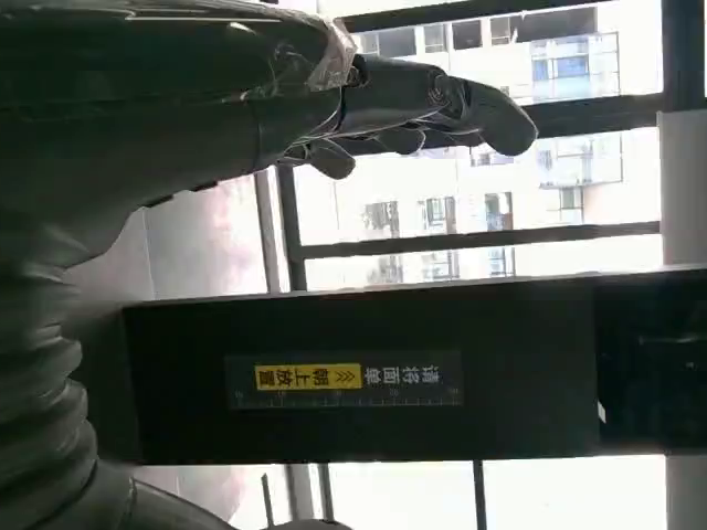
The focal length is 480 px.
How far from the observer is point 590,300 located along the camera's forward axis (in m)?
0.34

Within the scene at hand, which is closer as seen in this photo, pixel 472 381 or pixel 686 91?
pixel 472 381

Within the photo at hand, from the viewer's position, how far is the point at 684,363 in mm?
325

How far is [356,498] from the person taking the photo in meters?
2.57

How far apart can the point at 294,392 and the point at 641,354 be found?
27.7 centimetres

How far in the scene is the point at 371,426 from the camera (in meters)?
0.39

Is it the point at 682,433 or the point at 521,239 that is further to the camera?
the point at 521,239

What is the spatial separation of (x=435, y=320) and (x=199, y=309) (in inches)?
7.89

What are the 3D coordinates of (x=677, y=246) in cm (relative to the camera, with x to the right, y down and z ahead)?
(131.7, -7.5, 177.8)

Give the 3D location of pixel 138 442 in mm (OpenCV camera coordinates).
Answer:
(-187, 156, 435)

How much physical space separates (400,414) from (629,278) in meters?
0.21

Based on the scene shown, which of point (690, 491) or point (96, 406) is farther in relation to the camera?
point (690, 491)

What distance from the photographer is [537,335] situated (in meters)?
0.35

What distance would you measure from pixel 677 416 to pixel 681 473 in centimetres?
189.8

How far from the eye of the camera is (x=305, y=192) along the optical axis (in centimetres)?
241.9

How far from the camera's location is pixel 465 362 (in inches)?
14.39

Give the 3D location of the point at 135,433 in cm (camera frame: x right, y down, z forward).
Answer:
(-18.8, 14.7, 43.2)

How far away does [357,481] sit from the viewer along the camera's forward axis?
2.56 meters

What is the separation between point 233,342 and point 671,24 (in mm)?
2231

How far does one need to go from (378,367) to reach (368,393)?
2.4 centimetres

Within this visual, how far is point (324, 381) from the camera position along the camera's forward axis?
0.40 metres
